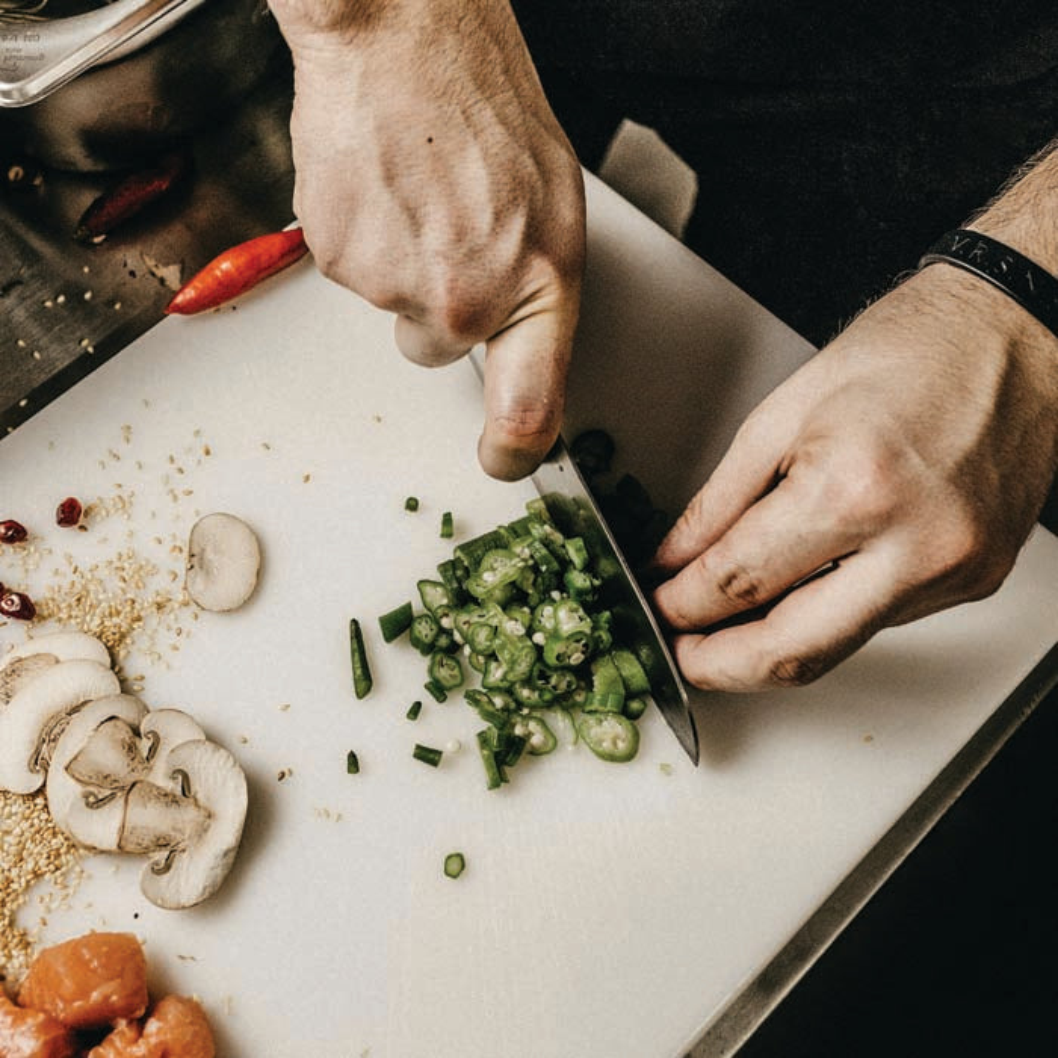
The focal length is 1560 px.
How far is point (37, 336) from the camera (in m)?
0.586
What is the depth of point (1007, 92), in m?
0.559
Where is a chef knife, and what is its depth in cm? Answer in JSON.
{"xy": [618, 582], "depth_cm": 52.1}
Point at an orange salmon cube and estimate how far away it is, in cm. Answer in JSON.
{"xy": [88, 981], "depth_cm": 50.1}
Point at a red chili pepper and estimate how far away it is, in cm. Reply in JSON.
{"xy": [239, 271], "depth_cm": 57.4}
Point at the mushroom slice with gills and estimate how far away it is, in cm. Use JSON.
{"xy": [206, 841], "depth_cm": 52.2}
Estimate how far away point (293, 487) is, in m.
0.574
